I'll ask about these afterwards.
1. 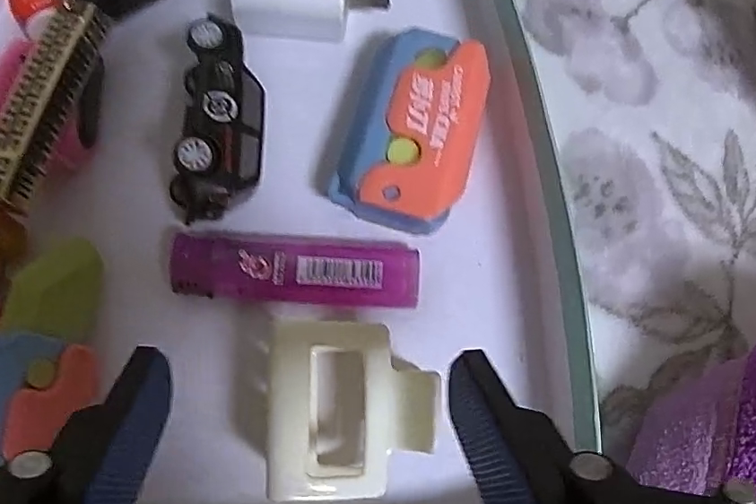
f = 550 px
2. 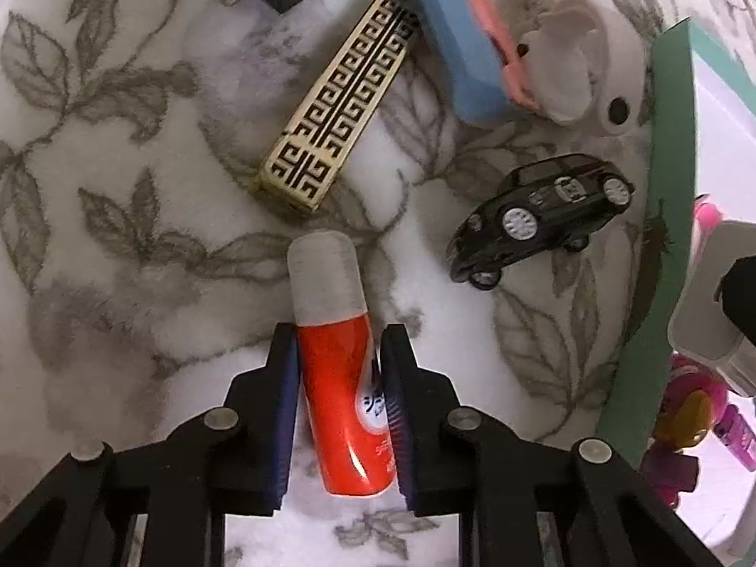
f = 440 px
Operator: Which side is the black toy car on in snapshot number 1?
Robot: Left.
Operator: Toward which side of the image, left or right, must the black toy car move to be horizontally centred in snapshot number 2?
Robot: Left.
